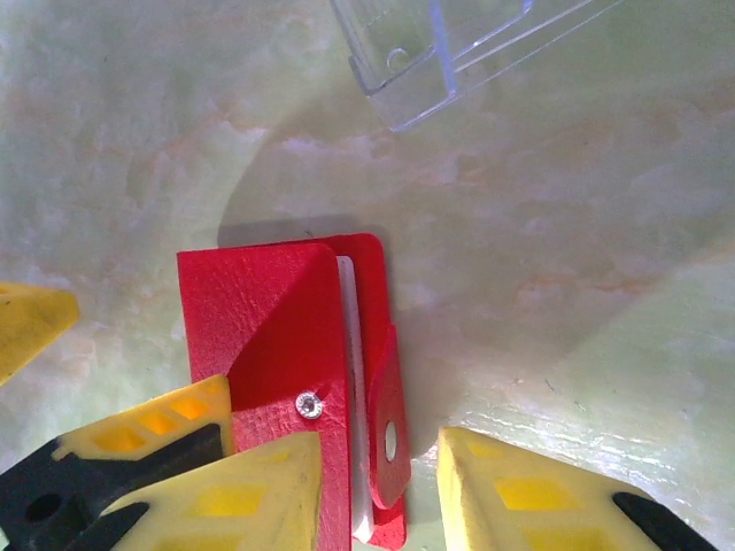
With respect to the TCP, which is closer, the card holder at <270, 327> or the strap at <388, 390>?
Answer:
strap
how much left or right till im lined up with the small metal stud at <306, 403>
Answer in cm. Positive means right.
Answer:
-2.3
